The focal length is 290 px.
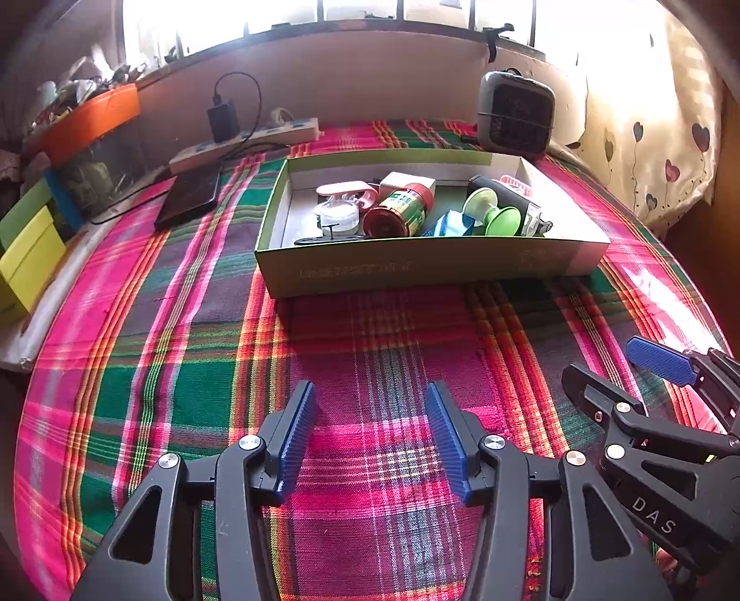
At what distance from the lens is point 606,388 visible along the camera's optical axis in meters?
0.09

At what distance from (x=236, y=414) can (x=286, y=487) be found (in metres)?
0.07

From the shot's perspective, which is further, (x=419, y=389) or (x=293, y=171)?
(x=293, y=171)

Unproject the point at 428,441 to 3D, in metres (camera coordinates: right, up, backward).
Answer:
(0.025, -0.054, -0.111)

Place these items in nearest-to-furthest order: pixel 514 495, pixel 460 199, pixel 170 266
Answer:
pixel 514 495 → pixel 170 266 → pixel 460 199

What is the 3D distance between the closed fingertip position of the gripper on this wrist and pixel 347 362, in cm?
1.6

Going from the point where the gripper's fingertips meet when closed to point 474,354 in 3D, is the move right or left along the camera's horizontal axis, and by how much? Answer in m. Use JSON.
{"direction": "right", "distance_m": 0.054}

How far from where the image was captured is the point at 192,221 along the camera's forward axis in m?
0.23

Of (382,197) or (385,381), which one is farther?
(382,197)

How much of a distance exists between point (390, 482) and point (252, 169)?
356mm

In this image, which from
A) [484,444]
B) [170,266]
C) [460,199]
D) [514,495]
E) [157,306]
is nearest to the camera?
[514,495]

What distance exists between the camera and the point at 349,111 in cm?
42.9

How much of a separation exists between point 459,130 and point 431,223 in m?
0.36

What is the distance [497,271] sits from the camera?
16.2cm

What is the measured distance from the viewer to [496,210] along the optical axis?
176mm

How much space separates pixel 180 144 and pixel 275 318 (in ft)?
1.74

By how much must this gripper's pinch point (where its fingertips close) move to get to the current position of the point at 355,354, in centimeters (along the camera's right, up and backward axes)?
(-0.7, 1.5, -0.8)

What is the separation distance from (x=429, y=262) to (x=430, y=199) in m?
0.07

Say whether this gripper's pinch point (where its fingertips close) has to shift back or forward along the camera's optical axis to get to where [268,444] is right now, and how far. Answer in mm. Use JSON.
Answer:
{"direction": "back", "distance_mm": 55}

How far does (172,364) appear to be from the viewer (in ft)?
0.44

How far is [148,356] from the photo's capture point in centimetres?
13.7

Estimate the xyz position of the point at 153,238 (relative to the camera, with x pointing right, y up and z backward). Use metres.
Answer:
(-0.218, 0.077, -0.220)

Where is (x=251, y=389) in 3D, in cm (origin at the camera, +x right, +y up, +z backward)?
(-5.7, -3.6, -12.7)

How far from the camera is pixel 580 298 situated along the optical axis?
0.524ft

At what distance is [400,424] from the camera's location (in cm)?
11.7

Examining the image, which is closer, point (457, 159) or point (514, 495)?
point (514, 495)
